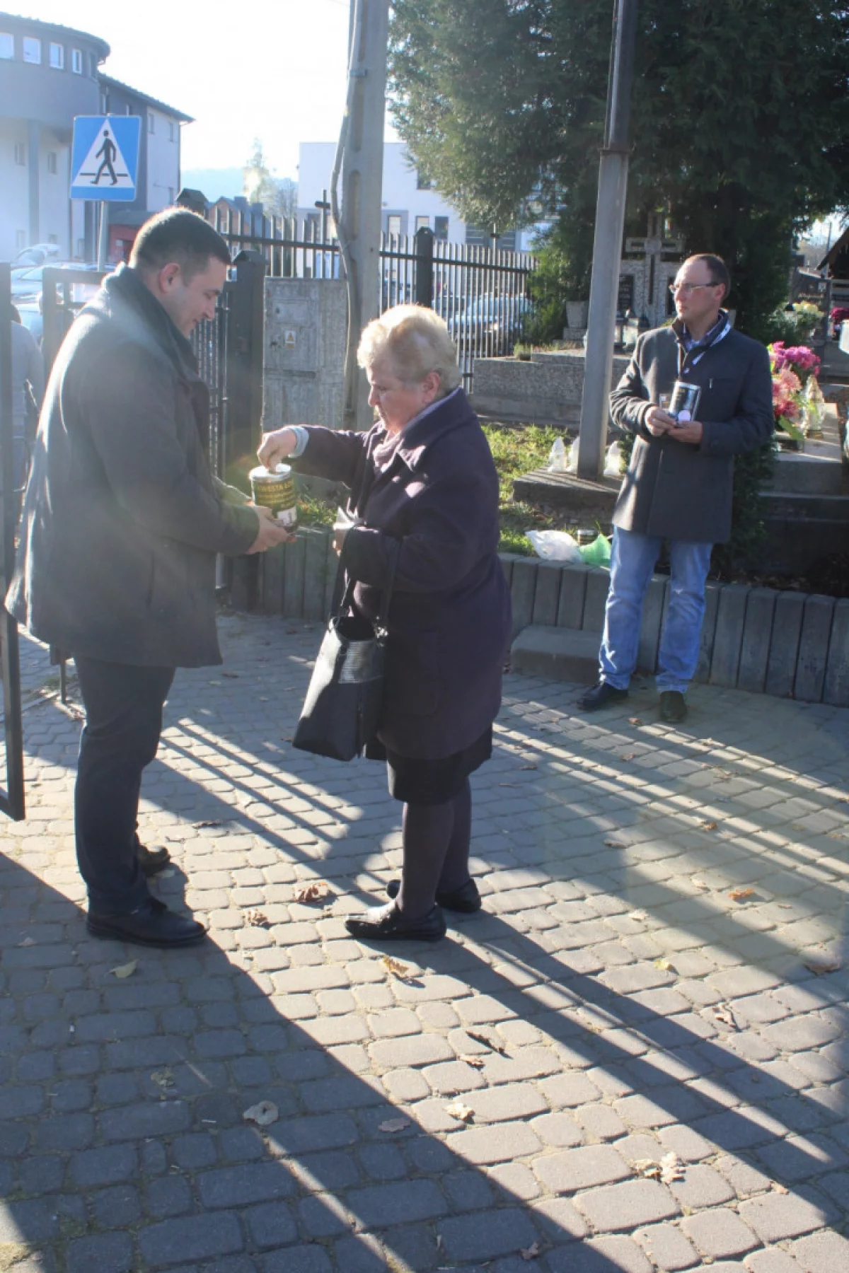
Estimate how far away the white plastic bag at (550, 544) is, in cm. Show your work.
Edges: (525, 534), (581, 560)
Real size ≈ 35.7 cm
Size in the image = √((581 - 525)² + (560 - 534)²) = 62 px
Focal length ≈ 1180 px
Distance from the camera = focal length · real size / size in the image = 1180 · 35.7 / 62 = 679.5 cm
